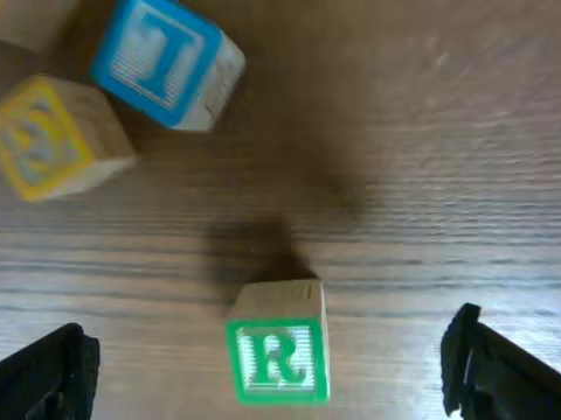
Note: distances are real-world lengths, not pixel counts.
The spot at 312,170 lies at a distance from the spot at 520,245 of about 7.4 cm.
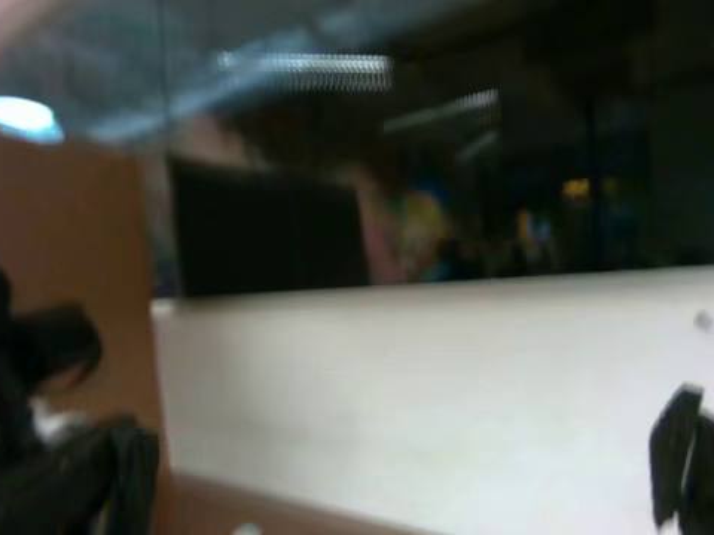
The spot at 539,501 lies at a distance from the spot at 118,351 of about 86.1 cm.
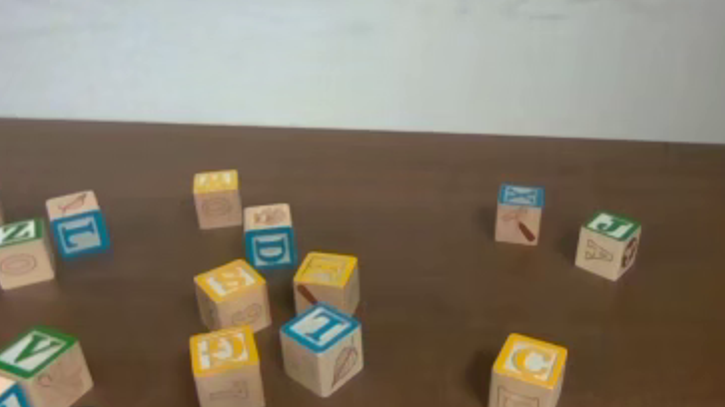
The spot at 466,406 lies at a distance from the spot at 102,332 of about 21.2 cm.
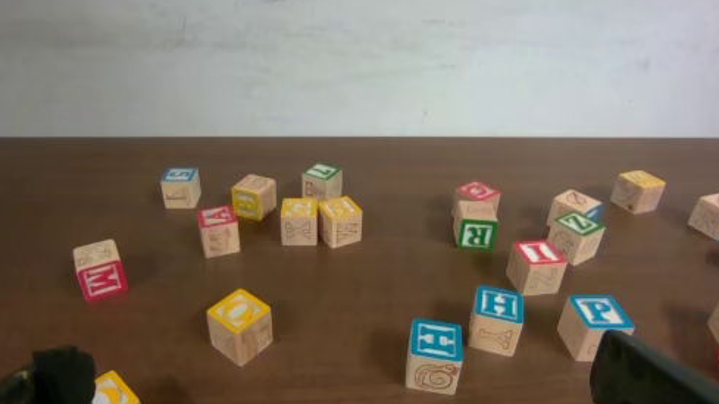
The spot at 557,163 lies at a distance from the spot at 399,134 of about 19.5 cm.
